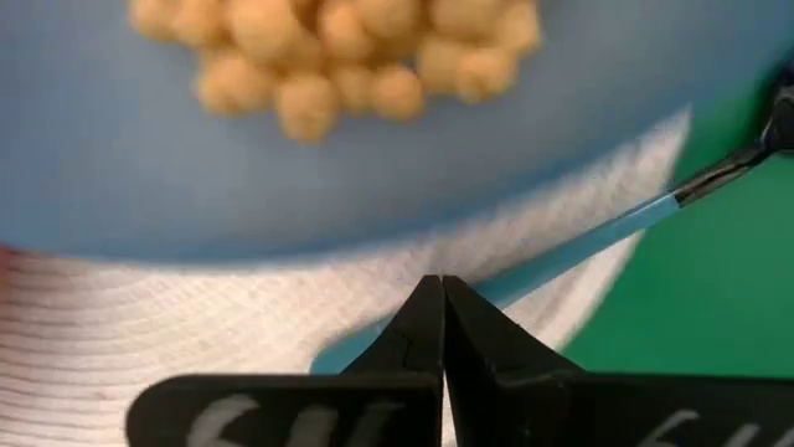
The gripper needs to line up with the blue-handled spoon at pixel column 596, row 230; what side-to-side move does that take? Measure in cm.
right by 4.1 centimeters

